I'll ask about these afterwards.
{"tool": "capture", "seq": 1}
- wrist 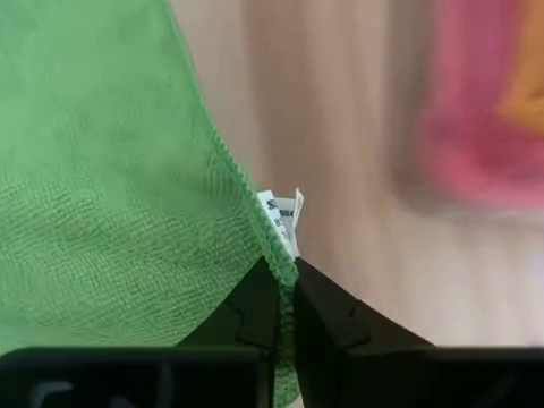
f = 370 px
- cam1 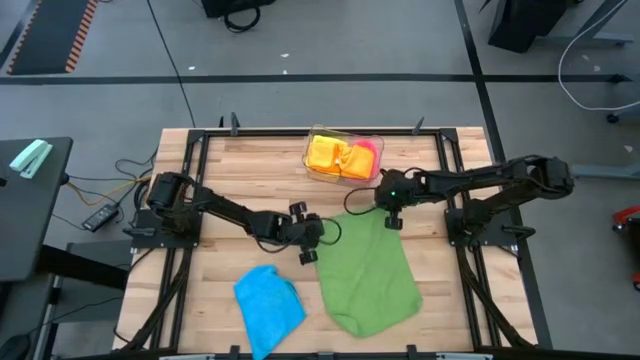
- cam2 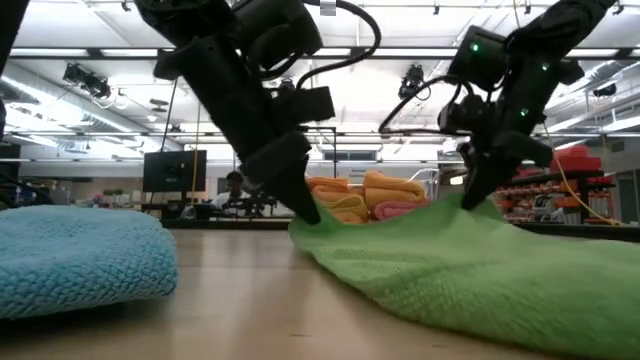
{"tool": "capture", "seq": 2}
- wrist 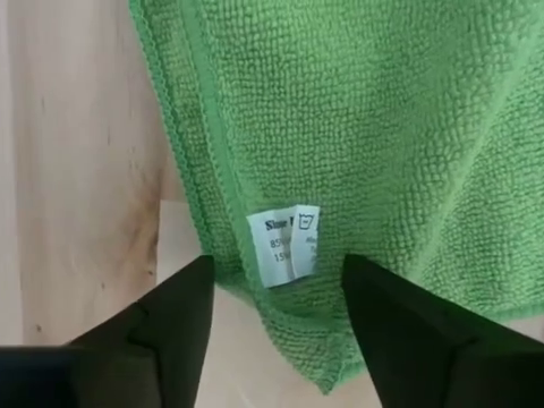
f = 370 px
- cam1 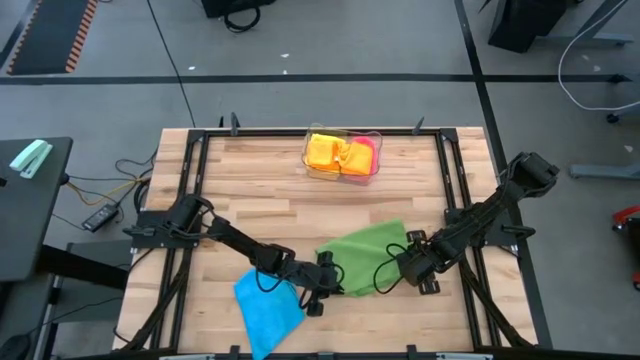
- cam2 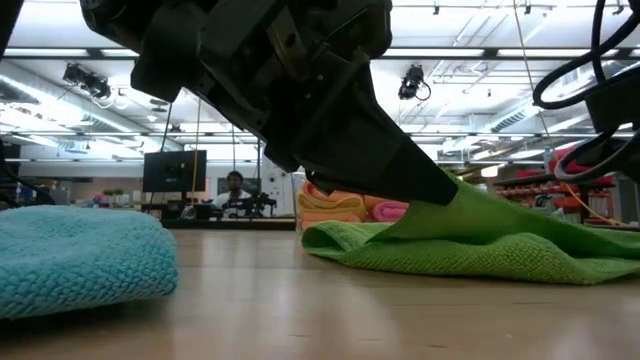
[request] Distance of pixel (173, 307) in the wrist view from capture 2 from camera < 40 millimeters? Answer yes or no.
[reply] No
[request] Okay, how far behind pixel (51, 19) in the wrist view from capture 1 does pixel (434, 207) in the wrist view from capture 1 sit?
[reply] 34 millimeters
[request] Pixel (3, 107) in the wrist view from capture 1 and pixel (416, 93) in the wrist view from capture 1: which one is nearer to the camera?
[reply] Pixel (3, 107) in the wrist view from capture 1
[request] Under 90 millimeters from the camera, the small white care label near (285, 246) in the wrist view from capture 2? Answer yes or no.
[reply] No
